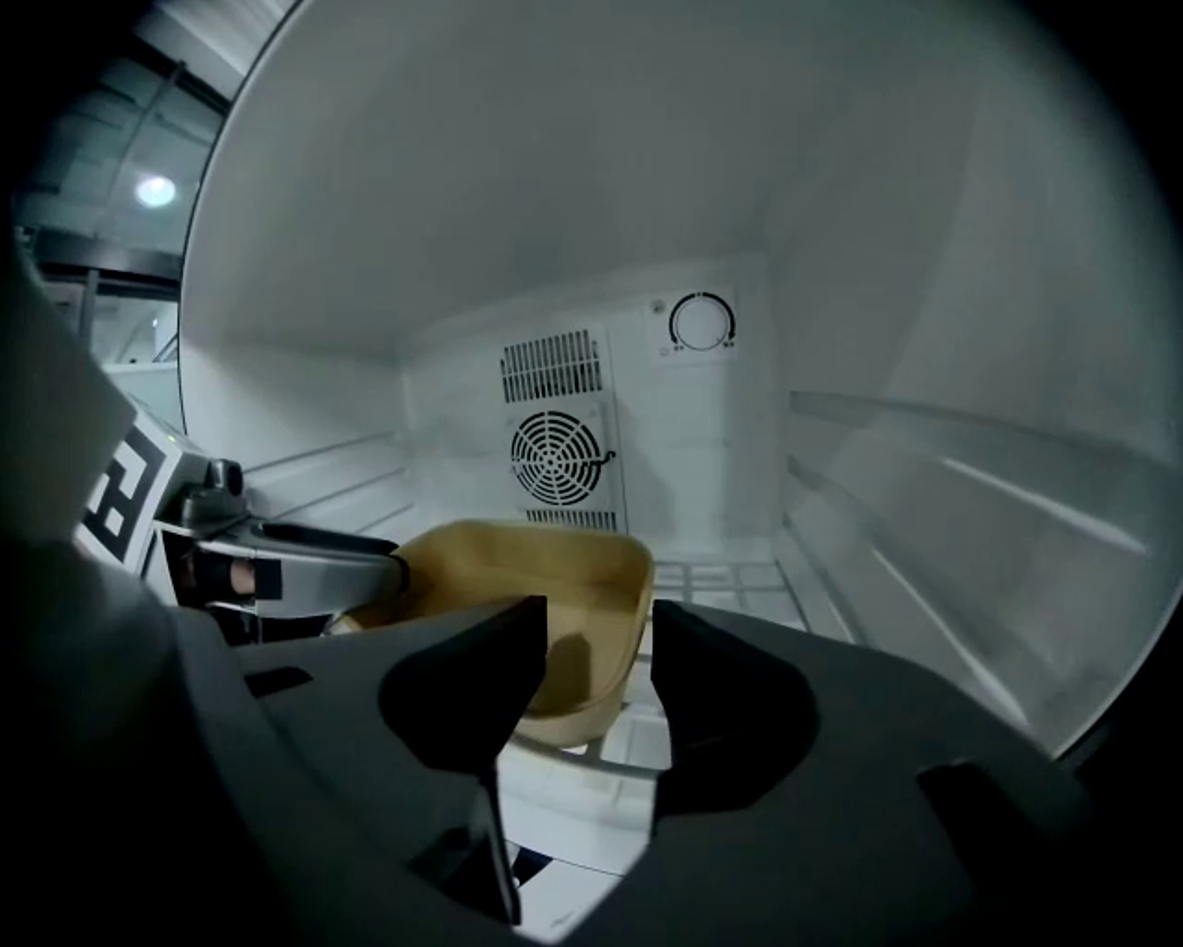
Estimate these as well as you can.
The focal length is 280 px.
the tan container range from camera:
148 millimetres
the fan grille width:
81 millimetres
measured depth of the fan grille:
220 millimetres
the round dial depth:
176 millimetres
